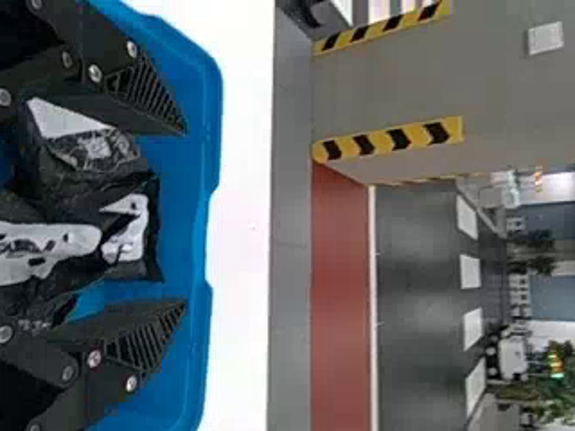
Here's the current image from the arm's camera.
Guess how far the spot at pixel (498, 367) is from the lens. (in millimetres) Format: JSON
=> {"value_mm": 7291}
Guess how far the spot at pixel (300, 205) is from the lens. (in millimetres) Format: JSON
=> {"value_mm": 2046}
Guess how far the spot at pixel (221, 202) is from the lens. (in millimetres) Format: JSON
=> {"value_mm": 452}
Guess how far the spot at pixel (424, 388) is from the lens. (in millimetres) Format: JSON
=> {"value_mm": 3853}
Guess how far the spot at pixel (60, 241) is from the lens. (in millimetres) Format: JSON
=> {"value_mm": 220}
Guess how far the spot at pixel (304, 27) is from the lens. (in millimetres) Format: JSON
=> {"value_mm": 2252}
